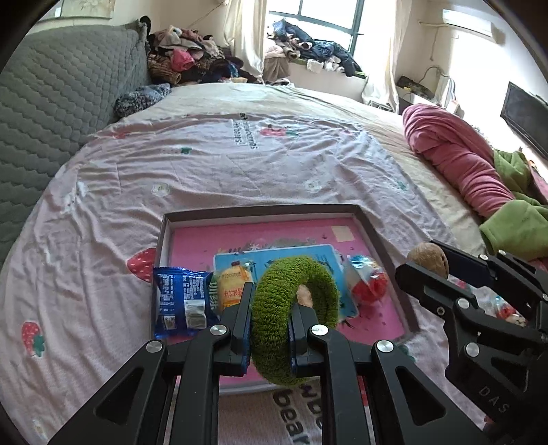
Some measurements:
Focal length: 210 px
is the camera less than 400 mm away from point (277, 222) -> yep
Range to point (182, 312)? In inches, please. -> 7.4 in
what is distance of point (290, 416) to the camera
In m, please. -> 0.157 m
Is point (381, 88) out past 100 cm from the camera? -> yep
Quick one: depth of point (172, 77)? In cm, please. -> 101.0 cm
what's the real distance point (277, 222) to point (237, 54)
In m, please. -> 2.135 m
